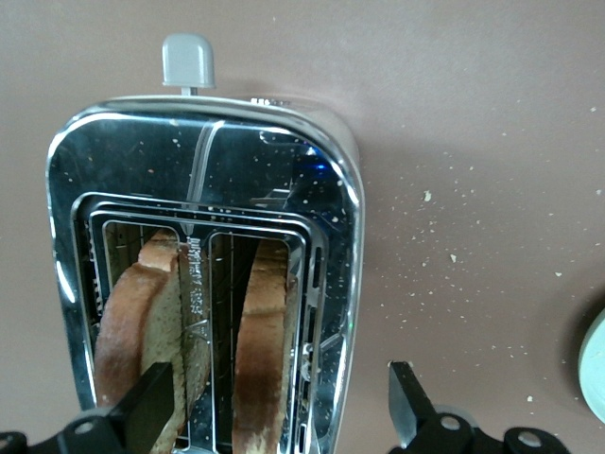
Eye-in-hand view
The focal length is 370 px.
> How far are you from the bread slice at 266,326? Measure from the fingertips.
That's about 2.9 centimeters.
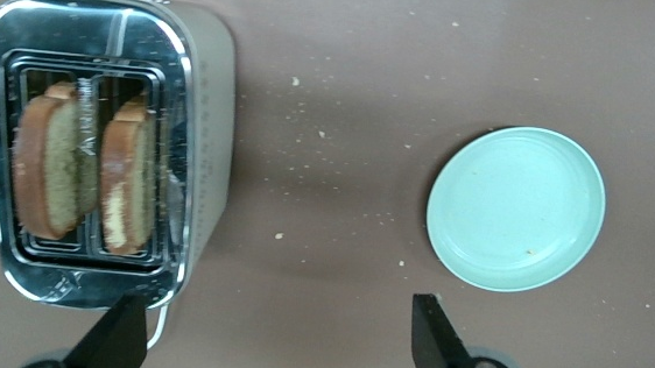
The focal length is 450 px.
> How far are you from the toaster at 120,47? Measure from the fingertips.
That's about 22.3 centimeters.
